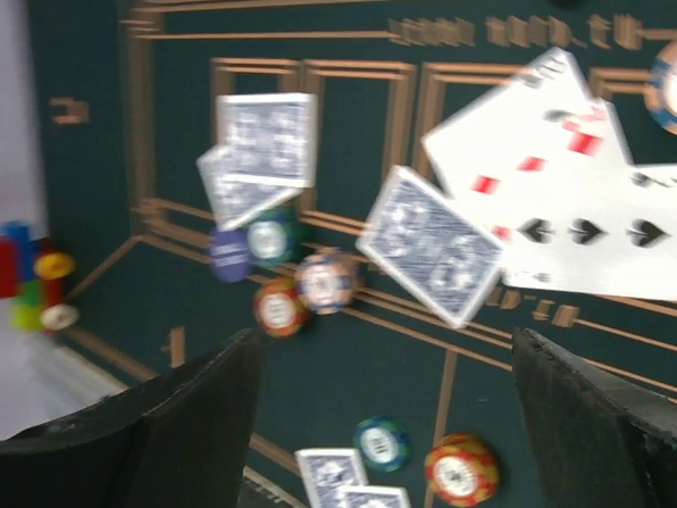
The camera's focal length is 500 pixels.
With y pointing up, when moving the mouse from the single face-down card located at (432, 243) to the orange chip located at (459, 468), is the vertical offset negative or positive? Negative
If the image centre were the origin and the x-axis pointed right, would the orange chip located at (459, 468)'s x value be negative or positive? Positive
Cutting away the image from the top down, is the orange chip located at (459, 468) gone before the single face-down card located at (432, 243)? No
